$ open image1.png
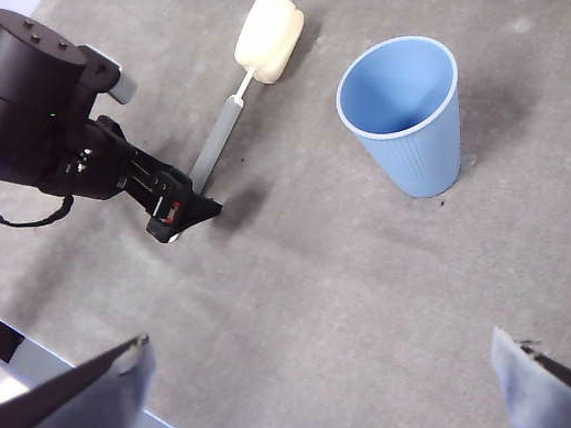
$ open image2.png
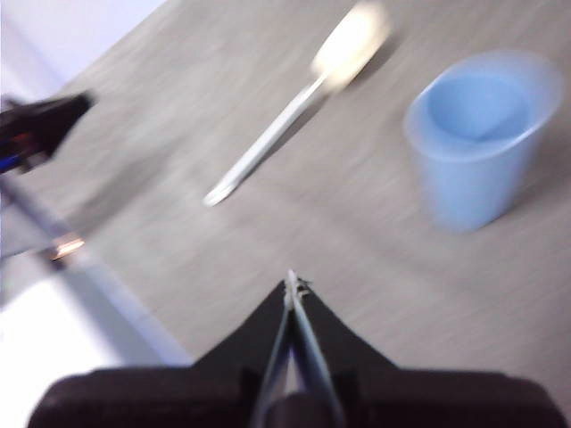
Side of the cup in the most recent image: right.
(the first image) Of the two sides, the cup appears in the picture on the right.
